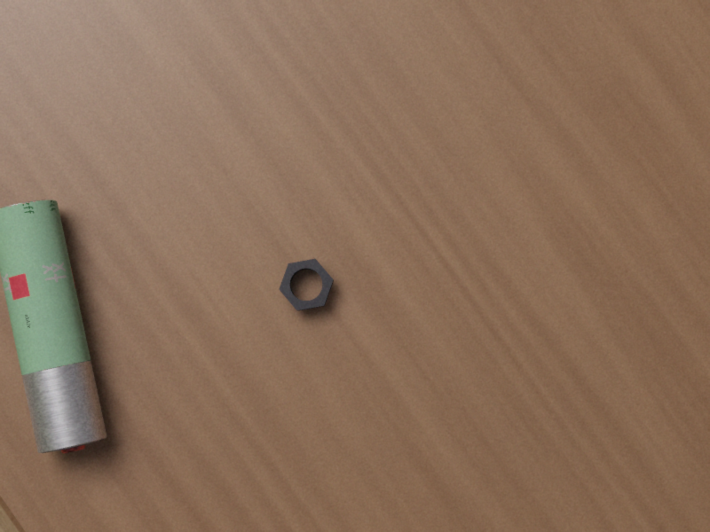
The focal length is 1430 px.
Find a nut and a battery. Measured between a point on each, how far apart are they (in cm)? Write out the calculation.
Nut: at (288, 278), depth ≈ 38.2 cm
Battery: at (48, 328), depth ≈ 37.1 cm
Difference in the image plane ≈ 6.3 cm
Depth difference = 38.2 - 37.1 = 1.1 cm
Total distance = sqrt(difference in the image plane^2 + depth difference^2) = sqrt(6.3^2 + 1.1^2) = 6.4 cm
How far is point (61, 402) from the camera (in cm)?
37.0
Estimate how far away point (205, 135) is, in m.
0.39
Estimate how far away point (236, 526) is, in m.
0.39
